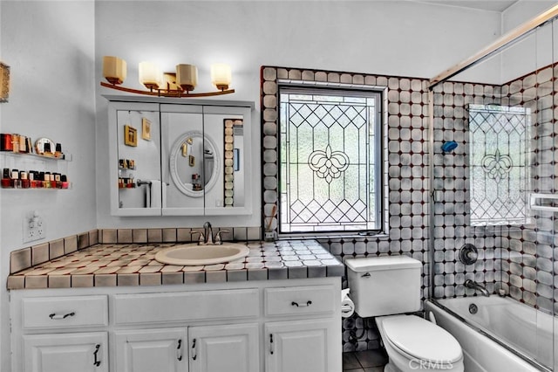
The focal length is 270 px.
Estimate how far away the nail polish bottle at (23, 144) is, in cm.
120.2
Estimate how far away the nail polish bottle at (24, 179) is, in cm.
121.3
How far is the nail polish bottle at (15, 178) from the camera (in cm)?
117.2
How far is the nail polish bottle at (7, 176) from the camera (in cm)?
114.3
